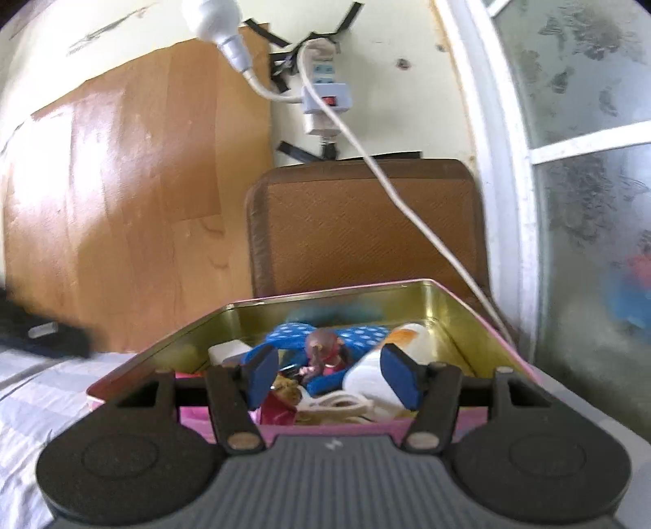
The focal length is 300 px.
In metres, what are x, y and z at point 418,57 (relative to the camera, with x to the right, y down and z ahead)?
(0.148, -0.392, 0.408)

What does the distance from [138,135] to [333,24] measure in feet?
1.27

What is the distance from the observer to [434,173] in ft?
1.37

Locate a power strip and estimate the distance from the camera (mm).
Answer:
(323, 98), 351 mm

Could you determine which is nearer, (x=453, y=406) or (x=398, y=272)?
(x=453, y=406)

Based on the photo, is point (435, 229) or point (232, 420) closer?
point (232, 420)

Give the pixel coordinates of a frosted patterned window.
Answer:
(590,162)

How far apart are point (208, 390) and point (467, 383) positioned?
0.08m

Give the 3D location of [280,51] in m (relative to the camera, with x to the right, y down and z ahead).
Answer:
(-0.090, -0.388, 0.398)

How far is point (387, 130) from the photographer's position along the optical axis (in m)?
0.43

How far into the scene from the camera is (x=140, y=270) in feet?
1.42

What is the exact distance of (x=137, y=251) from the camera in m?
0.42

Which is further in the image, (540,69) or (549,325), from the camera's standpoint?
(549,325)

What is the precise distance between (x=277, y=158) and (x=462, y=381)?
419 mm

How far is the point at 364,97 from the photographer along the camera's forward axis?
418 millimetres

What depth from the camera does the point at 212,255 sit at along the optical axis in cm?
44.0

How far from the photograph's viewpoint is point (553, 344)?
37.8cm

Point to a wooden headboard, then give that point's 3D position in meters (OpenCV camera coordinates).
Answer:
(134, 204), at (-0.324, -0.125, 0.404)

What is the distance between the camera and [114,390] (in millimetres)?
178

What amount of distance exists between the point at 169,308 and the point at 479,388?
0.49 m
